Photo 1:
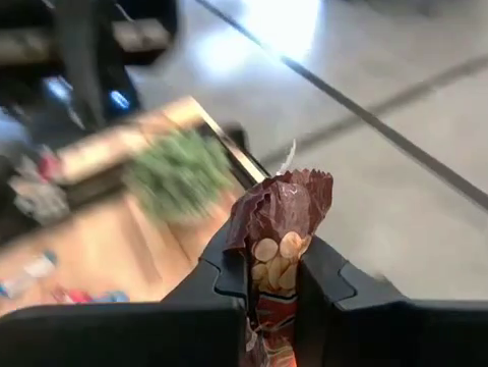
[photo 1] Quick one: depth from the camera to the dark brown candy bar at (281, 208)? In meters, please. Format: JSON {"value_m": 0.08}
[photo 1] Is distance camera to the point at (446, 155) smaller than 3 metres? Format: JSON {"value": true}
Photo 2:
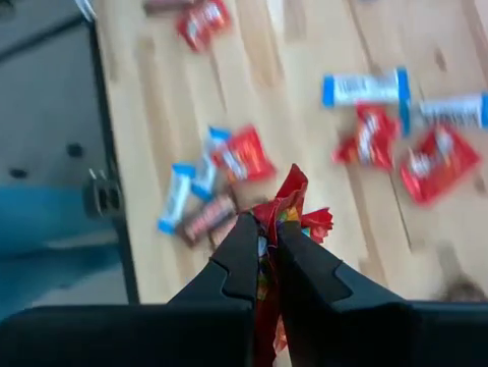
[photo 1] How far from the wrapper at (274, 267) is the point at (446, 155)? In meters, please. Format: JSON {"value_m": 1.92}
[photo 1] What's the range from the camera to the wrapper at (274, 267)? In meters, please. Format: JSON {"value_m": 0.08}
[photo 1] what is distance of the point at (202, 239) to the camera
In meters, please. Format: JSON {"value_m": 0.52}
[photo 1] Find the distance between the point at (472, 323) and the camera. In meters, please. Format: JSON {"value_m": 0.04}
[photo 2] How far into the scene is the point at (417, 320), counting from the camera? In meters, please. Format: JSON {"value_m": 0.04}
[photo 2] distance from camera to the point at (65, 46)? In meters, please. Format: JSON {"value_m": 1.69}
